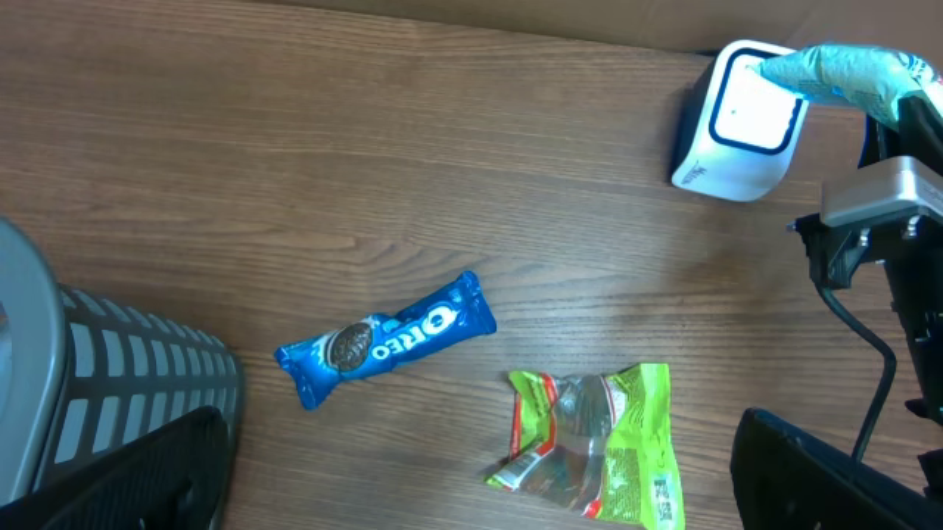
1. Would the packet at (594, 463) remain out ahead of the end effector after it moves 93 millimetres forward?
yes
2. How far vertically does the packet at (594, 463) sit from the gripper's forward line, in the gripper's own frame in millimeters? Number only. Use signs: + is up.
-241
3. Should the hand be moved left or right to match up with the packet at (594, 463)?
right
